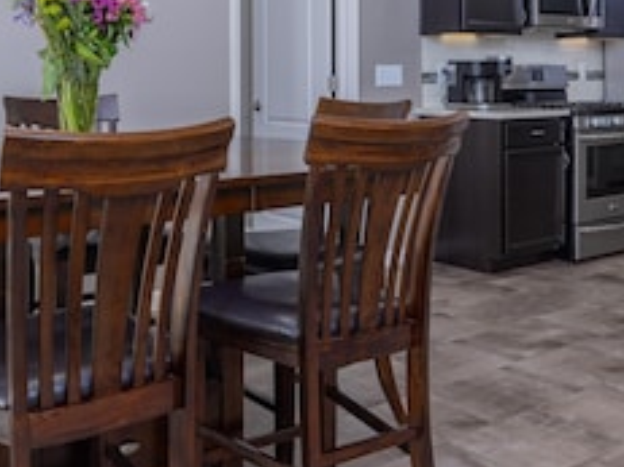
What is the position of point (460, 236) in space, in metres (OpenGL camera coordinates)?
(0.82, 0.00, -5.24)

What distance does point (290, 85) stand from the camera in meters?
5.32

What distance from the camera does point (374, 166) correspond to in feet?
5.98

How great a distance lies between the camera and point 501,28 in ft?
17.4

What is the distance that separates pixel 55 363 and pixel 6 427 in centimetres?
14

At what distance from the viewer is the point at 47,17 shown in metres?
2.11

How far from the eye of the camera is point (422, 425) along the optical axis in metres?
2.11

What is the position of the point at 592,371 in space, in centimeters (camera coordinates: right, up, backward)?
(102, -49, -354)

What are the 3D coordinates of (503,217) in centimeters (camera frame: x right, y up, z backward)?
(102, 11, -506)

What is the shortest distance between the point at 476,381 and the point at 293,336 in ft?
5.17

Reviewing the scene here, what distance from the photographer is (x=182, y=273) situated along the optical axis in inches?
66.0

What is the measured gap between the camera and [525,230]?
5191 millimetres

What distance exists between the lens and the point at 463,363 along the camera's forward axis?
3.59 metres

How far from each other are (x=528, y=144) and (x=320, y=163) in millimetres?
3536

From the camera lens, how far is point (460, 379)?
134 inches

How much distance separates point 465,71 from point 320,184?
387 cm
